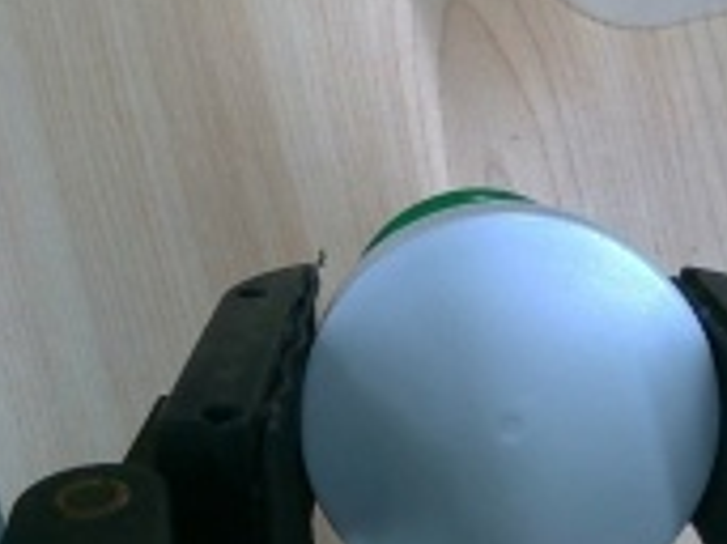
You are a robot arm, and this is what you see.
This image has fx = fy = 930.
Is point (588, 478) less than 7 in from the camera?
=> yes
Find the white cap. Give the pixel, then the depth in inches.
=> (503, 414), 3 in
